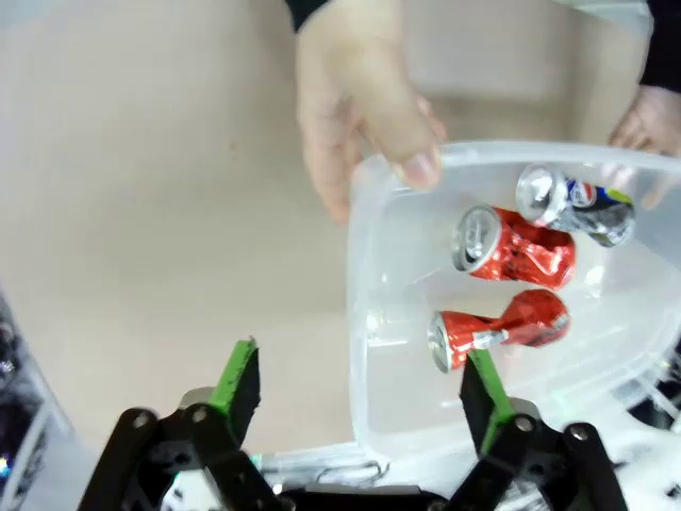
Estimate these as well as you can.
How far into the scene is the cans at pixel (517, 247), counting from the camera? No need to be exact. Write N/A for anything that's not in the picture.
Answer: 26 cm
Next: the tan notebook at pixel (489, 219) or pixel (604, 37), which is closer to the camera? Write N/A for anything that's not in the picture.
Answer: N/A
